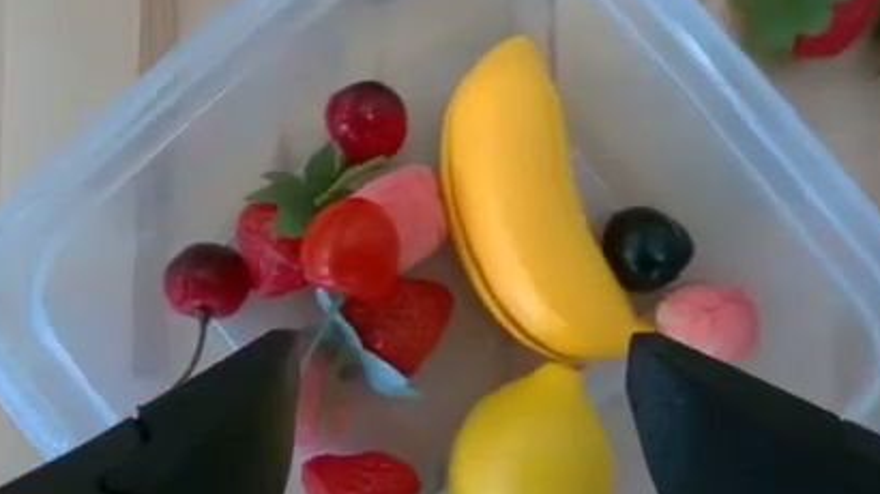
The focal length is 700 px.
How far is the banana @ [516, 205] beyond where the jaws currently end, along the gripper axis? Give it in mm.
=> 77 mm
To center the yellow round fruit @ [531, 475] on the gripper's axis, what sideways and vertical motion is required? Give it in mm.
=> 22 mm right, 60 mm down
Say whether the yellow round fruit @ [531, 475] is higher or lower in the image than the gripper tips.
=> Lower
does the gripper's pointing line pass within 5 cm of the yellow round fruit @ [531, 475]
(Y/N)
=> N
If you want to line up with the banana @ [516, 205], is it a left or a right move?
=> Right
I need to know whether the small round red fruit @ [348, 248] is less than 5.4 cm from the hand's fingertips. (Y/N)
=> N
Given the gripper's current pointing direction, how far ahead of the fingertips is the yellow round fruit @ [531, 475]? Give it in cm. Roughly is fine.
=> 5 cm
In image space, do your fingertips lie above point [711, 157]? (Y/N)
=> N
